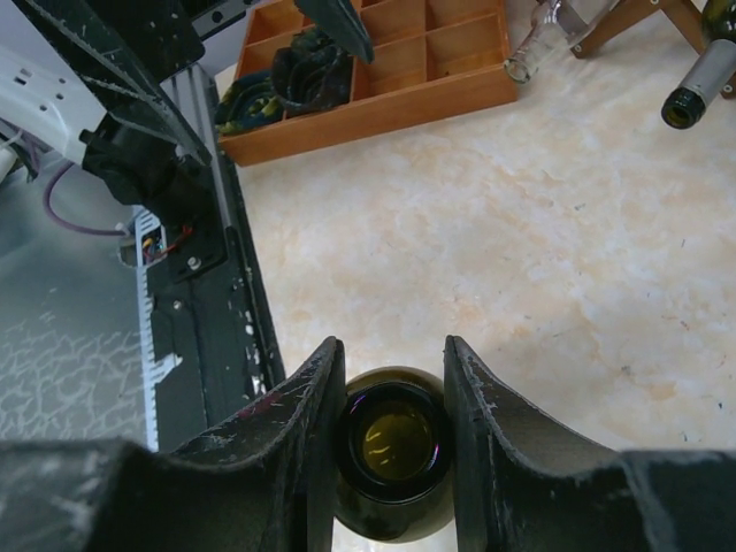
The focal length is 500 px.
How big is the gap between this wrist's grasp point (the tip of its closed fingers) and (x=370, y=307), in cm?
32.2

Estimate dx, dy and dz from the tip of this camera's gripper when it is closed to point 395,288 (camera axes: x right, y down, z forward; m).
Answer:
(0.017, -0.010, 0.323)

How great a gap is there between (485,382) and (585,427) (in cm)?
29.3

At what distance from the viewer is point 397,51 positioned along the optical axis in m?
0.576

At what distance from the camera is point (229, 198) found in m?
0.621

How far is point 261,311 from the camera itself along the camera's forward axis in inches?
20.55

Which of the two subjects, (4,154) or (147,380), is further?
(4,154)

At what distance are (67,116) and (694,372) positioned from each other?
1.898 feet

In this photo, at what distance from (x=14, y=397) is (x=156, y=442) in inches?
8.77

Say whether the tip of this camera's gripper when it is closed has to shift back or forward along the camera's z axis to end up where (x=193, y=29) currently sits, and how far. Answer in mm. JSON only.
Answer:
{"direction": "forward", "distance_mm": 116}

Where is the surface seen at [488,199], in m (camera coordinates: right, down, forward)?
(0.118, -0.074, 0.477)

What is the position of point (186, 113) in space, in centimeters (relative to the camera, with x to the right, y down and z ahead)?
(-26.1, -23.6, 74.6)

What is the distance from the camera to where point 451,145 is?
52.7cm

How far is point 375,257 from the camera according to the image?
49.6 cm

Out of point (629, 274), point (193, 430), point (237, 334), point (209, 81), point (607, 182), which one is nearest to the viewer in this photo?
point (629, 274)

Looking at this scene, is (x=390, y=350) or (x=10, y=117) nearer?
(x=390, y=350)

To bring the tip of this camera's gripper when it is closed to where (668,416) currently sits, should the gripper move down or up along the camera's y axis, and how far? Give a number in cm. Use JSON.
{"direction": "down", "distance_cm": 7.9}

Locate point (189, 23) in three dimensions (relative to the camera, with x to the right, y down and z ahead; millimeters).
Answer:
(-91, -129, 262)

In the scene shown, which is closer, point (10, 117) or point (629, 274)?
point (629, 274)

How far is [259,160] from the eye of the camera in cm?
62.6

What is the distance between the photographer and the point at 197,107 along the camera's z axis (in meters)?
0.744

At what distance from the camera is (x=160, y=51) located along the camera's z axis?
261 mm

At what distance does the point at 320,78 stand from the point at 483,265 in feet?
1.021

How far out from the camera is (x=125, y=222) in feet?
2.203

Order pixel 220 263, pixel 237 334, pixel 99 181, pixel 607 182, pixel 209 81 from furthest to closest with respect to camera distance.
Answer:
1. pixel 209 81
2. pixel 99 181
3. pixel 220 263
4. pixel 237 334
5. pixel 607 182

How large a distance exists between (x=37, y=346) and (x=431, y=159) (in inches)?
19.99

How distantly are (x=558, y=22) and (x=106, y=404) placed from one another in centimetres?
58.6
